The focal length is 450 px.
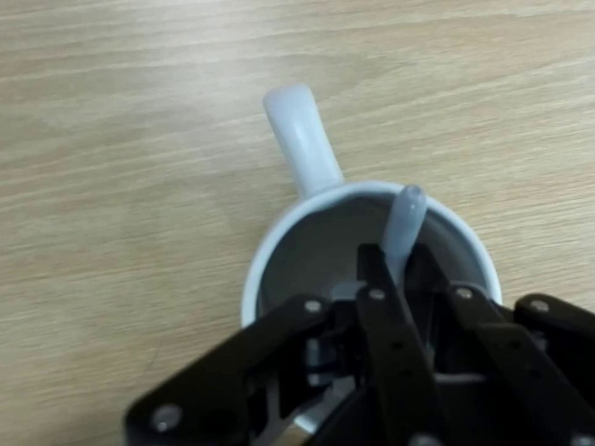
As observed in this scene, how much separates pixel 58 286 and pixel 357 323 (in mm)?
194

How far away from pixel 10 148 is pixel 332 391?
222mm

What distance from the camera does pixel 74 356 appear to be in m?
0.248

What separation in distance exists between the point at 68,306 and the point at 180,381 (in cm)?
18.5

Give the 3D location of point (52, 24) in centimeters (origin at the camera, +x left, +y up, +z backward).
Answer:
(13.2, 10.7, -25.0)

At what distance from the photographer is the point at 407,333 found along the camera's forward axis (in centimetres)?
10.1

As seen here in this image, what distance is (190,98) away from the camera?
25.1 cm

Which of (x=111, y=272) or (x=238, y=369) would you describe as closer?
(x=238, y=369)

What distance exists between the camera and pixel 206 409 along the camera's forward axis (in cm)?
8.6

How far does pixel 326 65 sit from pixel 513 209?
0.432ft

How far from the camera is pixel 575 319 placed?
112 millimetres

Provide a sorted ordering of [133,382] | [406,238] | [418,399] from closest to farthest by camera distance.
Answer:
[418,399] → [406,238] → [133,382]

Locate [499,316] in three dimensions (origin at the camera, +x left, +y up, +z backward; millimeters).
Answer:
(-52, -24, -114)

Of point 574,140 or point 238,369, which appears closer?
point 238,369

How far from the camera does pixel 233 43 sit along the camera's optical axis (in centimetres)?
25.1

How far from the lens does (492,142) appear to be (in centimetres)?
25.3

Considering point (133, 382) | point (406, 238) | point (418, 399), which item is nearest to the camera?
point (418, 399)

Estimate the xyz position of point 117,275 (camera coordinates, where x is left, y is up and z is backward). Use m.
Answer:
(0.097, -0.028, -0.249)

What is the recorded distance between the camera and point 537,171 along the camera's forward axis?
0.830 ft

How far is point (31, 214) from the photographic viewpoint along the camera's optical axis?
0.816ft

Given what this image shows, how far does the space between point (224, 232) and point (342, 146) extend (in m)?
0.081

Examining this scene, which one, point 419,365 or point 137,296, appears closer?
point 419,365

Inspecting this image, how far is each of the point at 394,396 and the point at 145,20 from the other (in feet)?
0.798
